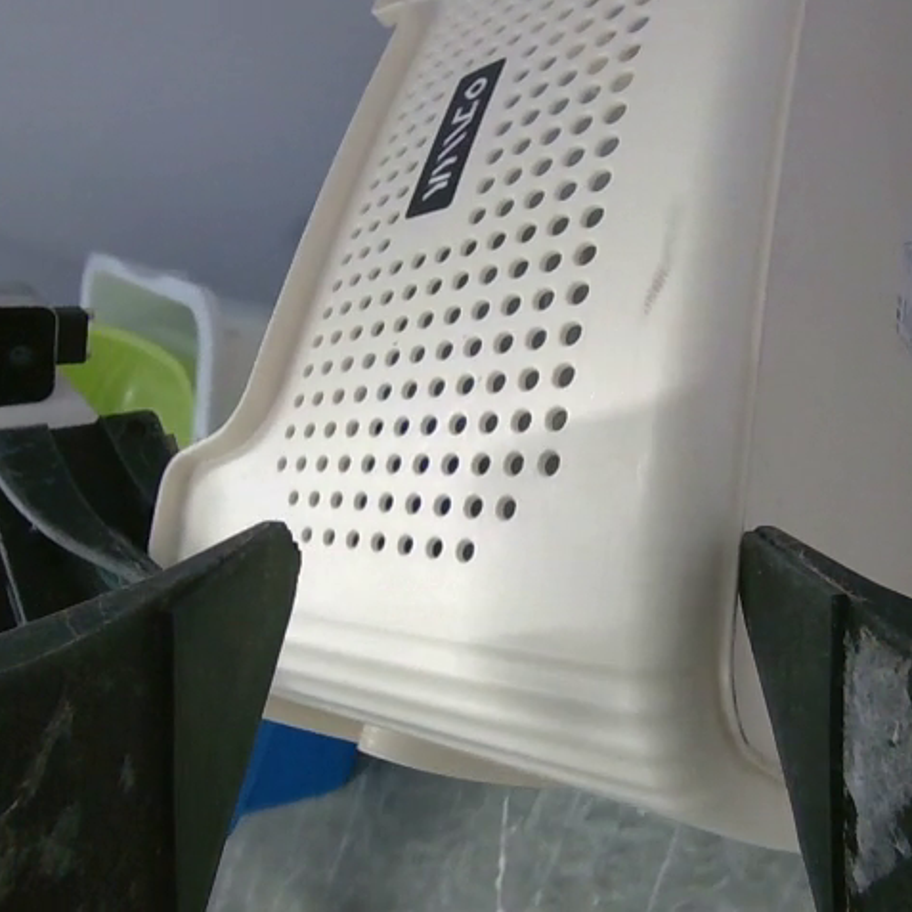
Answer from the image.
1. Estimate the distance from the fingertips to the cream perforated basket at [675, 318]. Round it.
approx. 5 centimetres
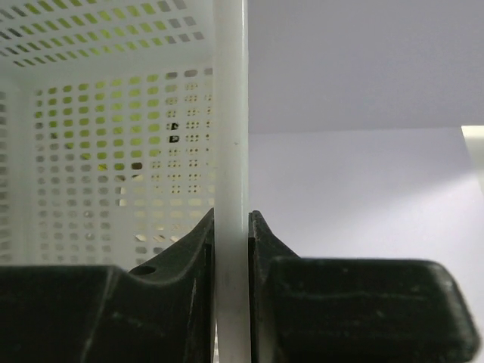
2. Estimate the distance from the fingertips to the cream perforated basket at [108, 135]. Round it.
approx. 15 centimetres
